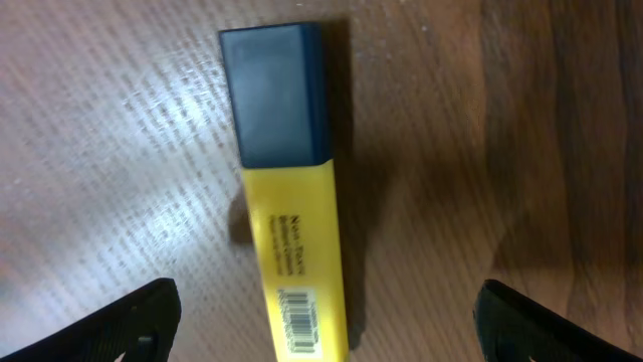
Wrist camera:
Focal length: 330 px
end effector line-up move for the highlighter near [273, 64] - Left by 1.0 centimetres / up by 6.3 centimetres
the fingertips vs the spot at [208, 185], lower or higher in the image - Lower
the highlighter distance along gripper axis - 0.7 centimetres
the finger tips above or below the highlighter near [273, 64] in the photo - Below
